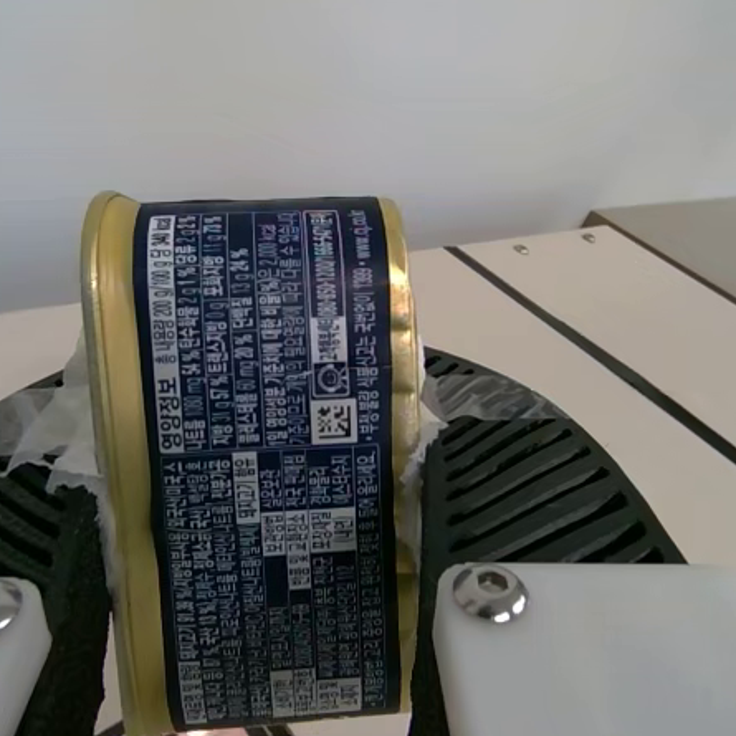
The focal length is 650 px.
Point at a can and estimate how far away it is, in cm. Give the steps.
Pixel: (250, 338)
Edge pixels: (237, 202), (288, 719)
Apparent size = √((288 − 237)² + (719 − 202)²) = 520 px
Real size ≈ 8.2 cm
Distance from the camera = focal length × real size ÷ apparent size = 650 × 8.2 ÷ 520 = 10.2 cm
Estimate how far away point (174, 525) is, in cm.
9.6
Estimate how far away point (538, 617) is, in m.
0.064
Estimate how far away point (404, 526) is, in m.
0.099
